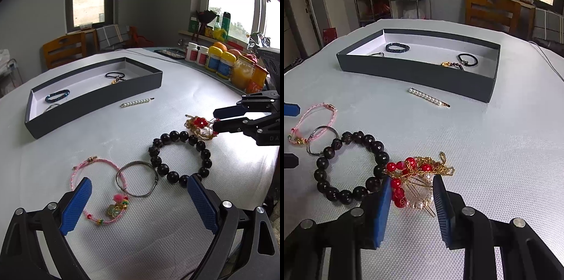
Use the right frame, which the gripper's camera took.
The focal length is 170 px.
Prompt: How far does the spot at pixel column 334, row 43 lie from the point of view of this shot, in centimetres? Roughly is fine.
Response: 45

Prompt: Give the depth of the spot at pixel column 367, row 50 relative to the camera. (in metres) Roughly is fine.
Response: 0.34

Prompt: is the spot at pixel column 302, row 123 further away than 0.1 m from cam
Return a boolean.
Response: true

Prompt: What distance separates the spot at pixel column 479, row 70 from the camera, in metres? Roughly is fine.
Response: 0.28

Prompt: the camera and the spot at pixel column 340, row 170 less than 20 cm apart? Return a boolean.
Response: true

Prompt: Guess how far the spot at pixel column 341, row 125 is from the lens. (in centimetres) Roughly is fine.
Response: 20

